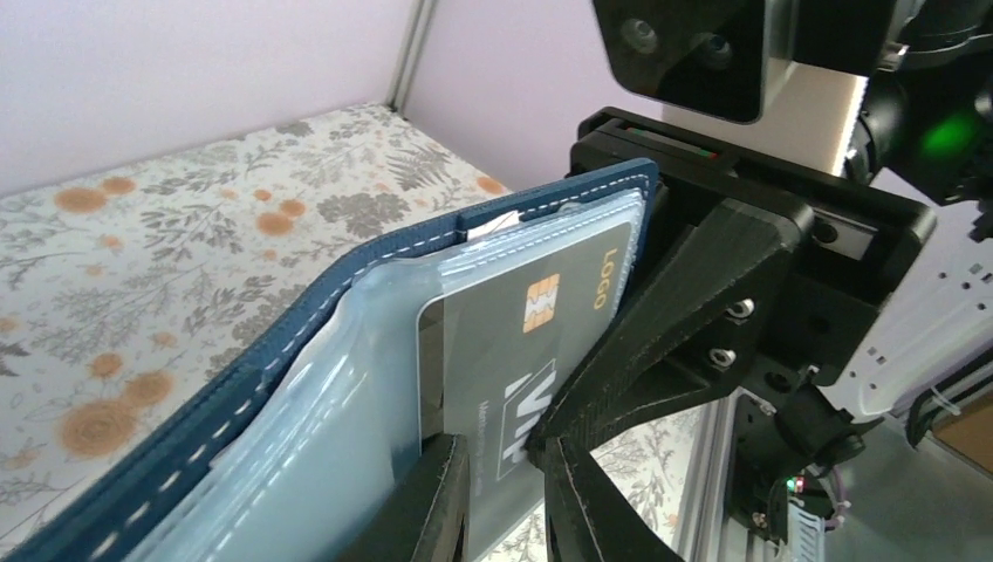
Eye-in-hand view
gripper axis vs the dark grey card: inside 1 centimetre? No
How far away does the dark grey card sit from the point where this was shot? About 9.5 centimetres
